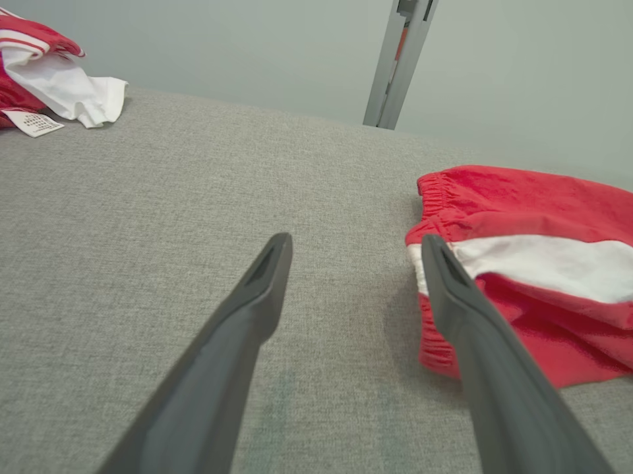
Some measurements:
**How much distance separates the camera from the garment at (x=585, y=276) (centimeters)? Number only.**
16

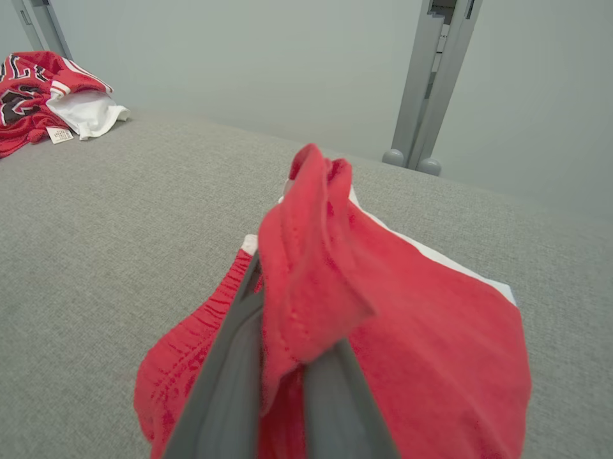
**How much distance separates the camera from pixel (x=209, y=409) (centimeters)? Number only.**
5

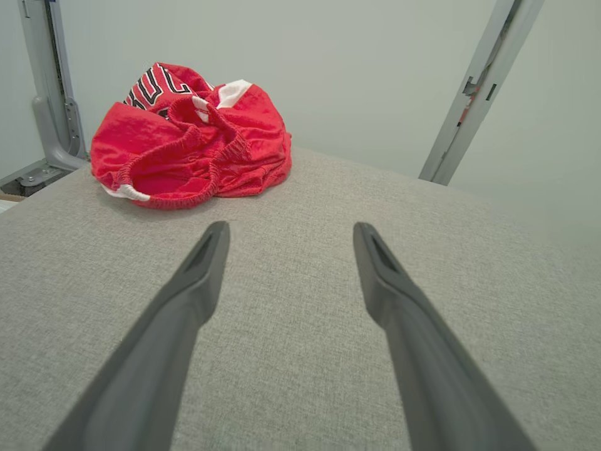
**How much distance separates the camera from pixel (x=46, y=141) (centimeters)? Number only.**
75

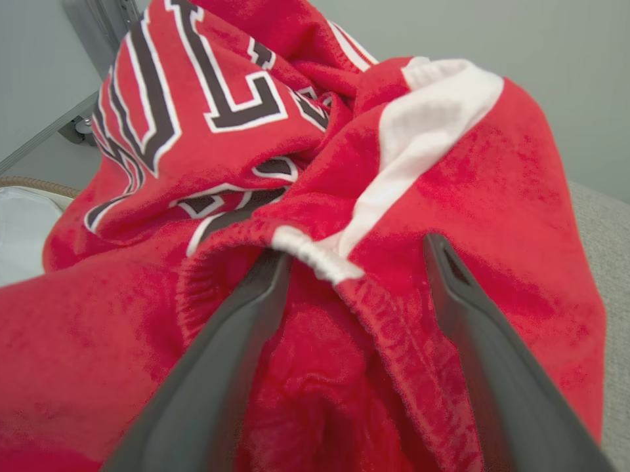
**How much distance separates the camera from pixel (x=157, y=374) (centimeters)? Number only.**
8

